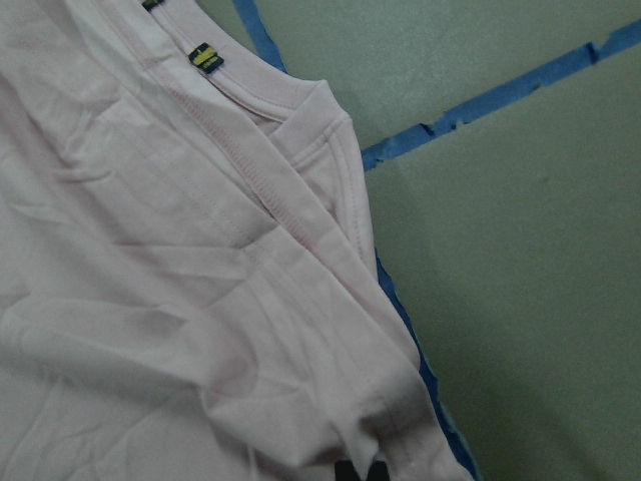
- Farther one, the point at [594, 66] or the point at [262, 441]?
- the point at [594, 66]
- Next, the distance between the point at [134, 419] and the point at [50, 295]. Roughly is fine.
- roughly 68mm
- Depth reading at the point at [50, 295]? Roughly is fine.
- roughly 208mm
- please estimate depth for the point at [517, 429]
Roughly is fine.
- roughly 173mm
- How much further away from here is the point at [370, 125] than the point at [507, 410]? Roughly is fine.
- roughly 36mm
- Can you tell how far the point at [134, 419] is from the camera? Roughly is fine.
- roughly 192mm
- Find the distance between the point at [594, 66] and the point at [262, 441]. Roughly is fine.
- roughly 207mm
